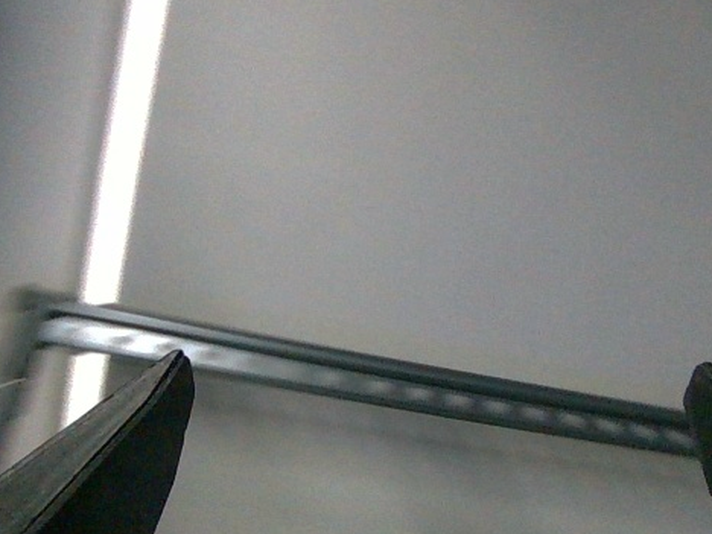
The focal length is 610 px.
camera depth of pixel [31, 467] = 71 millimetres
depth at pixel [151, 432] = 85 millimetres
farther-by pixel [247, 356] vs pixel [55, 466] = 660 millimetres
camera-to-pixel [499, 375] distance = 833 millimetres
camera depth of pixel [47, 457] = 75 millimetres
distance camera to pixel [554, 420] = 799 millimetres
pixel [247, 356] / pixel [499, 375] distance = 346 millimetres
